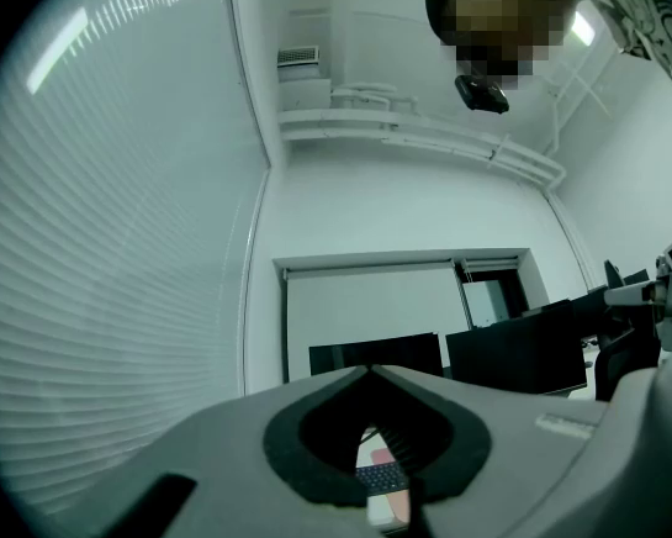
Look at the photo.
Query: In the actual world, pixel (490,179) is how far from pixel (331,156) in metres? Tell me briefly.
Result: approx 1.73 meters
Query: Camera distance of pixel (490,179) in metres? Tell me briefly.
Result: Close to 1.54 meters.
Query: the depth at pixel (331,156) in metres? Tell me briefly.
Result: Looks like 1.62 meters.
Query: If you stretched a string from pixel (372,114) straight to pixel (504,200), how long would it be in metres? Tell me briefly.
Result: About 1.55 meters.
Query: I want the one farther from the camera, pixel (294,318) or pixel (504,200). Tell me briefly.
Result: Pixel (504,200) sits farther back.
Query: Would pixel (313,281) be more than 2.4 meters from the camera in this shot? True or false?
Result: False.
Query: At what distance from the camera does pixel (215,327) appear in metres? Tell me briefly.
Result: 0.61 meters, roughly.
